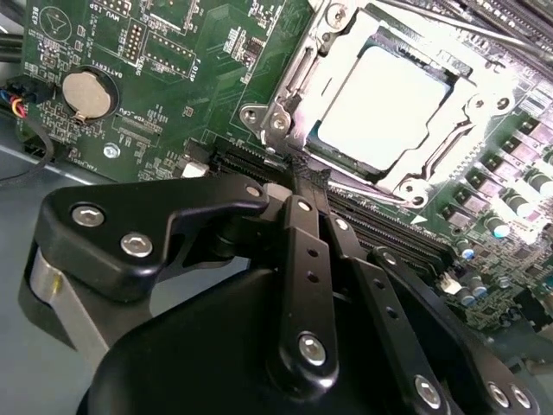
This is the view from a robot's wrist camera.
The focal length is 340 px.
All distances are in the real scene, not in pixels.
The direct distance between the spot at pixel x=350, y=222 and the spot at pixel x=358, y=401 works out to 12.0 centimetres.
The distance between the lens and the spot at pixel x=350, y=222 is 18.0 centimetres.
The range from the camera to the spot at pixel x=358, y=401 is 6.5 centimetres.
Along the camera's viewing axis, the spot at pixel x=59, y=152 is 16.1 centimetres out.
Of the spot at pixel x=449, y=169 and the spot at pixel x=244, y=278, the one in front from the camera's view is the spot at pixel x=244, y=278.
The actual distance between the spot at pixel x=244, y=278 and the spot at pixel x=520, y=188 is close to 15.7 centimetres.
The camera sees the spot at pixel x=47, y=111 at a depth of 15.4 centimetres.
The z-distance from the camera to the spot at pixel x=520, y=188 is 16.8 centimetres.
